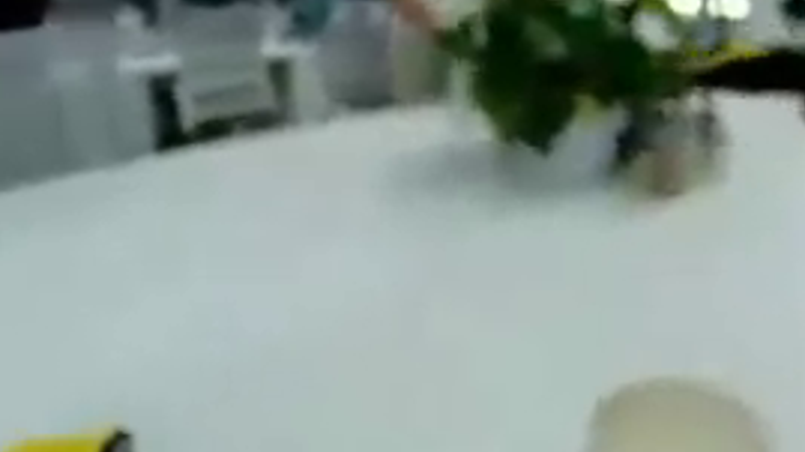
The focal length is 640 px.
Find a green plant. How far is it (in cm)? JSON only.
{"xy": [546, 49], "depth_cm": 77.1}
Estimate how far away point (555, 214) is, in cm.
78.5
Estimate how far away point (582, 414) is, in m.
0.396
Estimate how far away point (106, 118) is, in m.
1.009
